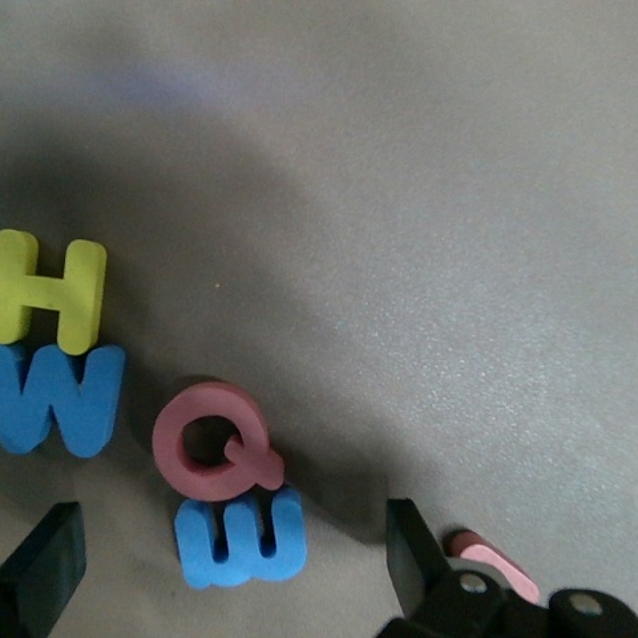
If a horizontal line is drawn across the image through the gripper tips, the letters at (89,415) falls above it.
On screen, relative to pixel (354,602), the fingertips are higher.
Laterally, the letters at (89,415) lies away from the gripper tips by 4.0 centimeters left.
